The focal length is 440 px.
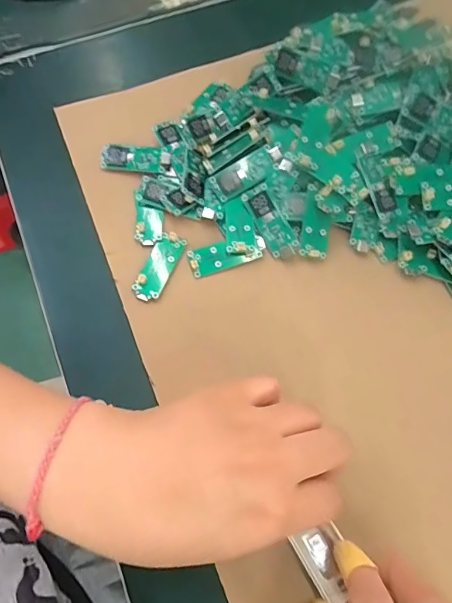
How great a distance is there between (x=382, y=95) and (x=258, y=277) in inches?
5.77

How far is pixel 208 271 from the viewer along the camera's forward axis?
29.4 centimetres

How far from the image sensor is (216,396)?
204mm

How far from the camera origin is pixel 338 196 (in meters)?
0.29

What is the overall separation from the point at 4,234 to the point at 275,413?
1.01 m

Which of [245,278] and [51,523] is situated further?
[245,278]

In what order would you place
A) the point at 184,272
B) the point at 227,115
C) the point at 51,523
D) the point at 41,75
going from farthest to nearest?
the point at 41,75, the point at 227,115, the point at 184,272, the point at 51,523

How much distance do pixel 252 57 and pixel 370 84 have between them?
12.2 centimetres

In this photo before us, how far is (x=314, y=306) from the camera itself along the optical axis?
30.5cm

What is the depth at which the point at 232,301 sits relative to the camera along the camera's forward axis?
0.30m

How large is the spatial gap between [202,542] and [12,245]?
1.06 m

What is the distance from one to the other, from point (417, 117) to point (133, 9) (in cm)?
26.4

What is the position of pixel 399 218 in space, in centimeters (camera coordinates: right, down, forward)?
(11.6, -5.6, 29.4)

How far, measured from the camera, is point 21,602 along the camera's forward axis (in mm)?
195

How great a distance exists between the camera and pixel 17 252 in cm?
108.7

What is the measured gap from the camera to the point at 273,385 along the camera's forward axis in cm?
22.0

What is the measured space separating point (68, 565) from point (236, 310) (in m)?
0.20

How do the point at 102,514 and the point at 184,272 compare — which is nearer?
the point at 102,514

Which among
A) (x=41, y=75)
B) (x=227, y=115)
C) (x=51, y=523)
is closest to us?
(x=51, y=523)

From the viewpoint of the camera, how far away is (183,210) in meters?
0.30

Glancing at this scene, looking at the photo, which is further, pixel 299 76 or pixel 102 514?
pixel 299 76

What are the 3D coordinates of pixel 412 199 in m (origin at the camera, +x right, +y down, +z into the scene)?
(0.126, -0.069, 0.296)

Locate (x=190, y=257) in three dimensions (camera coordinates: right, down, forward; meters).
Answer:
(-0.024, -0.029, 0.291)
